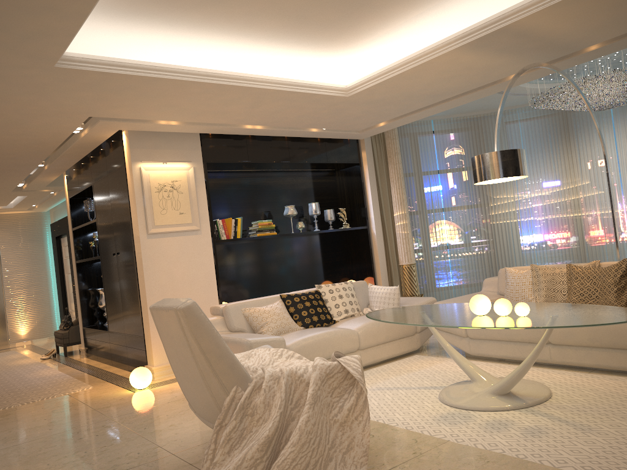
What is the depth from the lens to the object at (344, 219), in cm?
766.7
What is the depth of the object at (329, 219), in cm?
783.7
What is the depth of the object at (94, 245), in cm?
764.8
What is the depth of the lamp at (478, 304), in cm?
370.8
